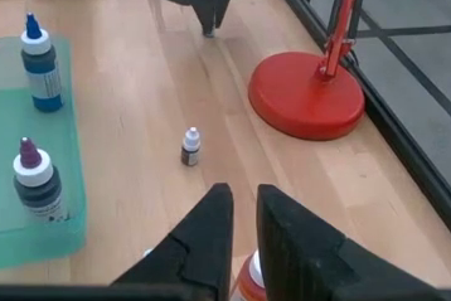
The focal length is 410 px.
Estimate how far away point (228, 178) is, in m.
0.440
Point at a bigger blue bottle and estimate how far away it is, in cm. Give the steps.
Location: (38, 54)
Opposite edges: (24, 66), (56, 58)
Size in the image = √((56 − 24)² + (66 − 58)²) = 33 px
True size ≈ 3.3 cm
Distance = focal length × true size / size in the image = 410 × 3.3 / 33 = 41.0 cm
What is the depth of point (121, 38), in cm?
59.2
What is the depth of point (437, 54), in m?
2.440
